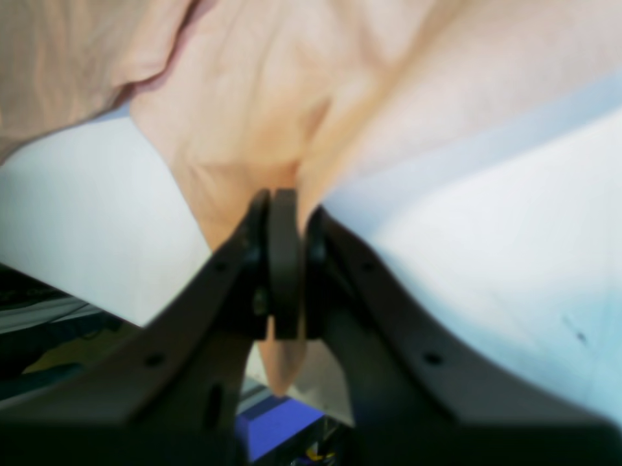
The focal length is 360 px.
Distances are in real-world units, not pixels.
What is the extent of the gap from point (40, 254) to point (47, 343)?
27.18 inches

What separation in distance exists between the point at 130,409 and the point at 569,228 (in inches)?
3.67

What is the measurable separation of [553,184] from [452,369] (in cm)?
5.5

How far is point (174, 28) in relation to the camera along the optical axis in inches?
6.29

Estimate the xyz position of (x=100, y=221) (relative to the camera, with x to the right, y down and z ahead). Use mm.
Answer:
(-139, -8, 229)

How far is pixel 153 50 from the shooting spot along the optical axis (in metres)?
0.166

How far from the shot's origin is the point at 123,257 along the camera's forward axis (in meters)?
0.214

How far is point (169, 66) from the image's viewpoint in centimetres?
16.8

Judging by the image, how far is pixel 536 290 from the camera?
0.285ft

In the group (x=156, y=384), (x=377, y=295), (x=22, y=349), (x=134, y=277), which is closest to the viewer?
(x=156, y=384)

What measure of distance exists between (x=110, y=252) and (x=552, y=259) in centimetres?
23.2

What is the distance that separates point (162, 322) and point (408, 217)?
2.76 inches

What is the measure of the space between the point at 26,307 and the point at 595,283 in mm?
1013

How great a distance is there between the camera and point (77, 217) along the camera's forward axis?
0.247 meters

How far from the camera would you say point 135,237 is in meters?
0.206

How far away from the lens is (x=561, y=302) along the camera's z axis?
84mm

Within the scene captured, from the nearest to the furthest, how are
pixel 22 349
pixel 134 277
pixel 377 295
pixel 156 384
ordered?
pixel 156 384, pixel 377 295, pixel 134 277, pixel 22 349

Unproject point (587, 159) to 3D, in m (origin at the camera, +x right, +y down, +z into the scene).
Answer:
(0.060, -0.016, 0.079)

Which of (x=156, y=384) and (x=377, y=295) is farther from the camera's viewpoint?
(x=377, y=295)

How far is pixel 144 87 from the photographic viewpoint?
180 millimetres

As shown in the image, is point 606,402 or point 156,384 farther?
point 606,402

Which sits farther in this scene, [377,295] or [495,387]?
[377,295]

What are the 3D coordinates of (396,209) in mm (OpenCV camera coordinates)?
(24, -7, 103)
